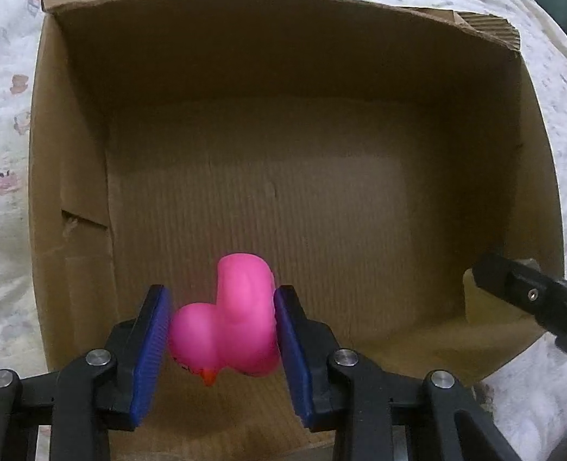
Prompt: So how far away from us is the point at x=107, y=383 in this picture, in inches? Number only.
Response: 3

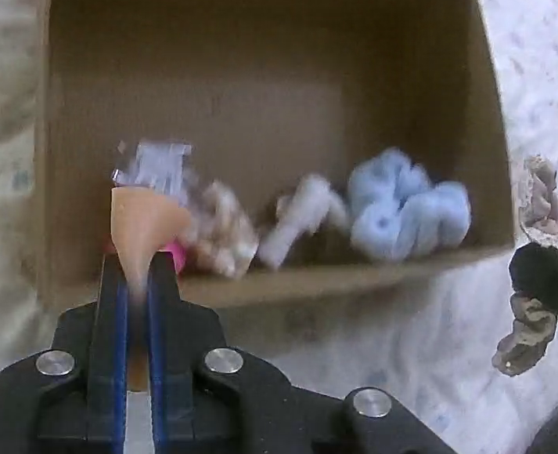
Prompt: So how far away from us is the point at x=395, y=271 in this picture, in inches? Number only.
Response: 10

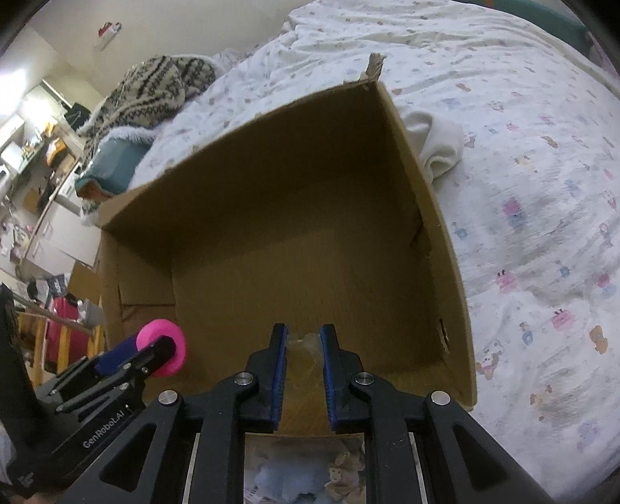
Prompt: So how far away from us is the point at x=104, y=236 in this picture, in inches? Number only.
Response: 7

